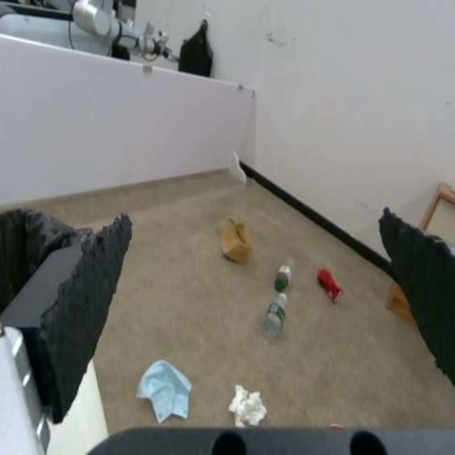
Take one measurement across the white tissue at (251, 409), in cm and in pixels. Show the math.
Actual span ≈ 8.9 cm
Edge pixels: (230, 403), (265, 414)
Apparent span = √((265 − 230)² + (414 − 403)²) = 37 px
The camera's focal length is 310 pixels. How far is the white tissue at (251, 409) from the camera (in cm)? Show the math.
Depth = focal length × actual span ÷ apparent span = 310 × 8.9 ÷ 37 = 74.6 cm
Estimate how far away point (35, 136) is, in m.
1.010
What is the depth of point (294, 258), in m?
1.435
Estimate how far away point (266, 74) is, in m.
1.916
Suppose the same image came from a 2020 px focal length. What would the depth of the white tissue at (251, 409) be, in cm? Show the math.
Depth = focal length × actual span ÷ apparent span = 2020 × 8.9 ÷ 37 = 485.9 cm
